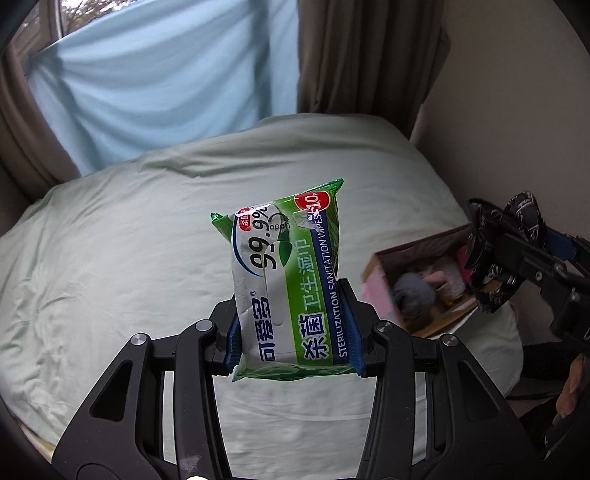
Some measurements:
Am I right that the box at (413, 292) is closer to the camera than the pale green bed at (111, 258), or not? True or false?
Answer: True
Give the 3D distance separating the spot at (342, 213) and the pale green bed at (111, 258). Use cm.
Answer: 59.6 centimeters
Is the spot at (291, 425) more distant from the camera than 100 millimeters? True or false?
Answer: True
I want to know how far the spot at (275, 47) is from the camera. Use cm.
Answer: 64.2 centimeters
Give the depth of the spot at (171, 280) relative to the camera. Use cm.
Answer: 42.3 centimeters
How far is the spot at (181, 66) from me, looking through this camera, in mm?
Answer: 592 millimeters
